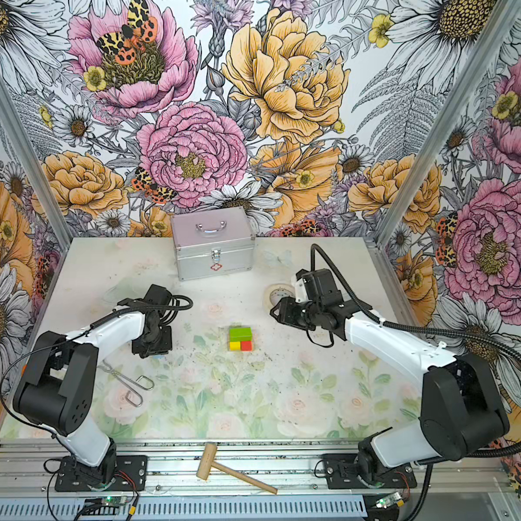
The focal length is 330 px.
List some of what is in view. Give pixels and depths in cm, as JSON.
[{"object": "wooden mallet", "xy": [206, 462], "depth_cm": 75.0}]
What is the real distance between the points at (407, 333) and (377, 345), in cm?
5.2
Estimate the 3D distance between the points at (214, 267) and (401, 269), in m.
0.666
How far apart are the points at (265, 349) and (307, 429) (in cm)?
22.8
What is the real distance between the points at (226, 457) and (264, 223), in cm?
77.6
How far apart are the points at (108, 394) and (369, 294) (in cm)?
86.0
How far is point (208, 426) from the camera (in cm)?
82.5
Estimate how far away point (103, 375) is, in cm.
89.7
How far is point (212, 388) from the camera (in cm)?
88.2
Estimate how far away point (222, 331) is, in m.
0.996
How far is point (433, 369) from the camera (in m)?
0.462
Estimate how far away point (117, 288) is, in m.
1.091
